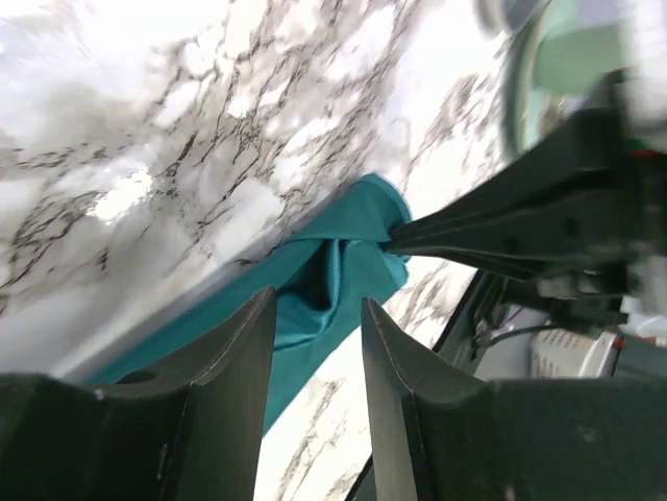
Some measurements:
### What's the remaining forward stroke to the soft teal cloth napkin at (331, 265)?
around 4.8 centimeters

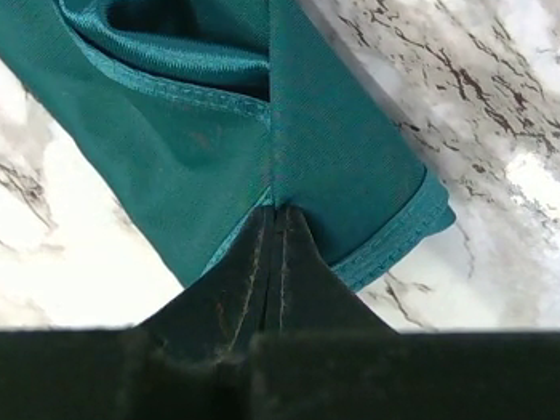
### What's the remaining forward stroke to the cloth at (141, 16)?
around 4.4 centimeters

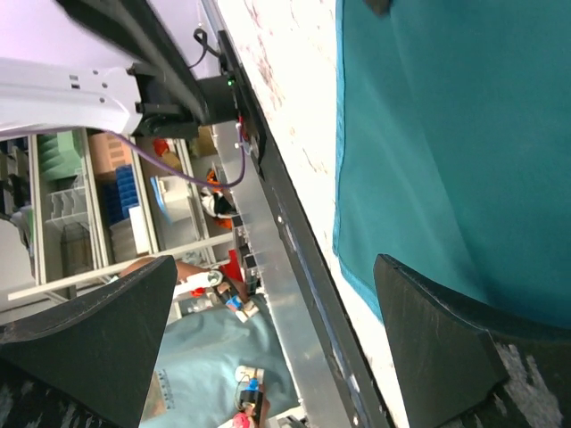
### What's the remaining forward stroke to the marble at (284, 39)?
around 20.5 centimeters

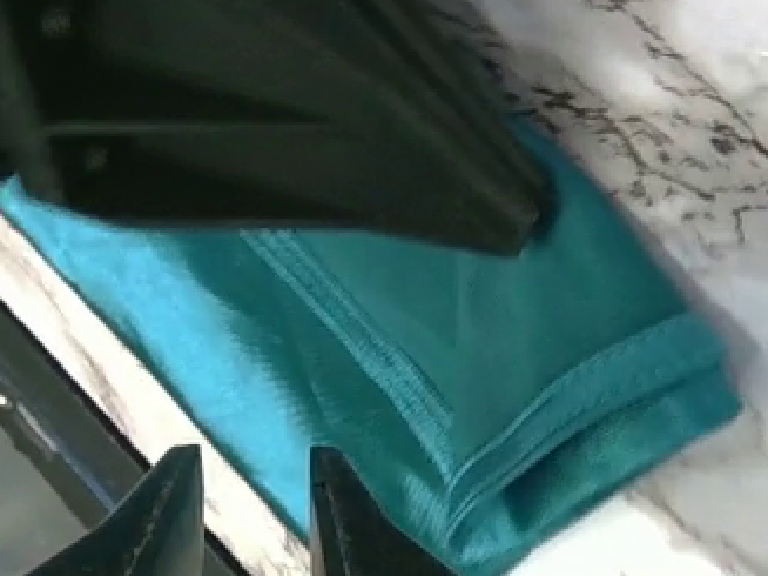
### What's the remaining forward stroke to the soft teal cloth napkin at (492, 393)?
around 2.0 centimeters

